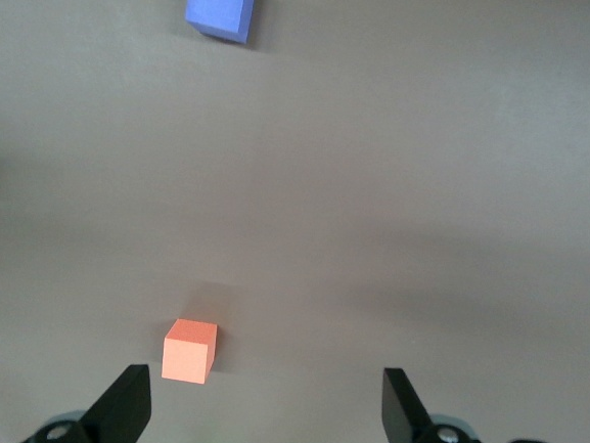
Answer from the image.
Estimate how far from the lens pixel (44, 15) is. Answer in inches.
19.3 inches
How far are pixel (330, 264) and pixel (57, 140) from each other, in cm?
40.5 centimetres
